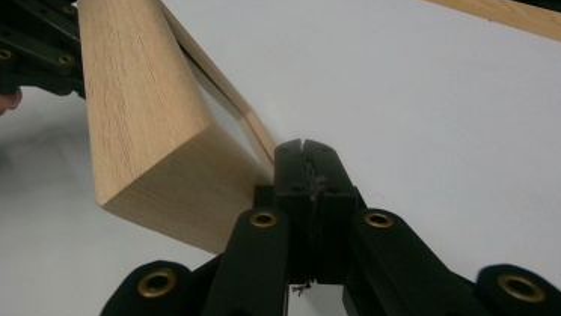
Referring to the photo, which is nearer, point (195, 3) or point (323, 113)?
point (323, 113)

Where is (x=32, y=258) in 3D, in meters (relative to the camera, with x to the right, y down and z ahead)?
(-0.142, 0.057, 0.182)

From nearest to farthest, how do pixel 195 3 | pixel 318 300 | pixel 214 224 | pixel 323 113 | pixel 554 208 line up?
pixel 214 224 < pixel 318 300 < pixel 554 208 < pixel 323 113 < pixel 195 3

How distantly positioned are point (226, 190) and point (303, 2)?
33.8cm

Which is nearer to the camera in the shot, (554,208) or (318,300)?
(318,300)

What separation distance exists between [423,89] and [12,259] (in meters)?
0.29

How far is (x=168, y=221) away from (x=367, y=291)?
4.5 centimetres

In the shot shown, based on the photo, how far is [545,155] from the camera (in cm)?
20.5

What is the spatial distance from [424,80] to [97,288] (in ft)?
0.86

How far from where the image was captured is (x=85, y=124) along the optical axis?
25.4 cm

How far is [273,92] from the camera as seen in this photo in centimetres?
26.2

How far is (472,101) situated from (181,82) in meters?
0.23

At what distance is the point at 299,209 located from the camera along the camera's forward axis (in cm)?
7.7

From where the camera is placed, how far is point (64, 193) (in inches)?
8.28

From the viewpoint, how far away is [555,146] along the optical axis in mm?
209

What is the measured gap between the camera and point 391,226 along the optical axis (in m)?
0.07

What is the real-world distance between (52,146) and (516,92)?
34.7 centimetres

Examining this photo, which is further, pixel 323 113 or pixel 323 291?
pixel 323 113

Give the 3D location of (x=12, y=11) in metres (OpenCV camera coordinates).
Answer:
(-0.130, -0.072, 0.153)

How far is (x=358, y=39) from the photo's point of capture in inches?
11.92

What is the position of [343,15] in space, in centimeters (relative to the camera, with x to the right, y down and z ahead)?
(6.4, -14.5, 33.3)

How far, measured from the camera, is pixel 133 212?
64mm

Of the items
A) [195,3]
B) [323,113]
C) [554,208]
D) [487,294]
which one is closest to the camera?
[487,294]
